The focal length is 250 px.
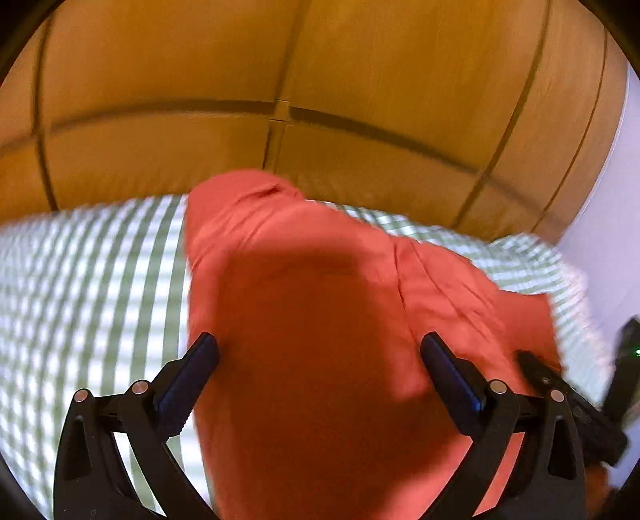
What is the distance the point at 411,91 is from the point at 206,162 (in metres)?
0.287

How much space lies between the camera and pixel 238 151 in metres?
0.280

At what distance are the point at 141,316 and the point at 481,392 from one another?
241mm

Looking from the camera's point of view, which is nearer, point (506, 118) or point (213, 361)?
point (213, 361)

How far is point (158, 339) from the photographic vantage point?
171 millimetres

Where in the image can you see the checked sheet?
(88, 280)

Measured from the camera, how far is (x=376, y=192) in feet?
1.252

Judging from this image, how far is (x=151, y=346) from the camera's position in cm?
16.4

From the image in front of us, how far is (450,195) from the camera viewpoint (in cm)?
41.7

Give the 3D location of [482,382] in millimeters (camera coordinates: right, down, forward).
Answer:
(55, 39, 66)

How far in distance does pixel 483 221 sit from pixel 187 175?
607mm

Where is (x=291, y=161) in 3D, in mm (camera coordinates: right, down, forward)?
(-41, -144, 311)

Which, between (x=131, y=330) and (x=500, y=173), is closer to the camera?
(x=131, y=330)

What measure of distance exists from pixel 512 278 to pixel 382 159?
36.1 cm

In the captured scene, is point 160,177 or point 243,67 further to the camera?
point 160,177

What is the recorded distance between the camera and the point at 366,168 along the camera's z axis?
343mm

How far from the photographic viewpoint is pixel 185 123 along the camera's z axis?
0.231m

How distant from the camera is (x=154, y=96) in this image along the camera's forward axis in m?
0.187
